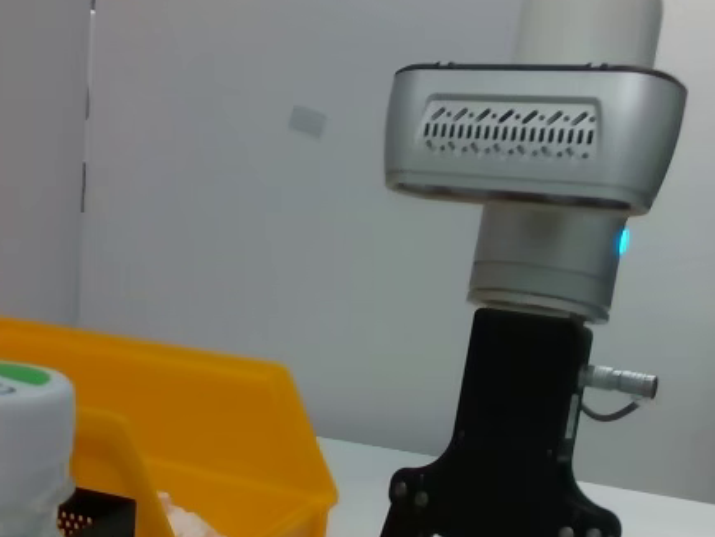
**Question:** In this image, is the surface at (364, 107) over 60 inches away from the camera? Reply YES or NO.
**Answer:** NO.

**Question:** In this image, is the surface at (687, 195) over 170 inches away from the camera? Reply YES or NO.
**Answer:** NO.

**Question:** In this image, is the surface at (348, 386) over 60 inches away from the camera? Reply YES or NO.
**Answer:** NO.

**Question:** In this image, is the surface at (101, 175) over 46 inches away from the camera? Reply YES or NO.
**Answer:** NO.

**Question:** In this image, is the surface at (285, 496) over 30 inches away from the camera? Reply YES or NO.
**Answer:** NO.

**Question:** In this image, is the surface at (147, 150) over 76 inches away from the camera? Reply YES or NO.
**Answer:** NO.

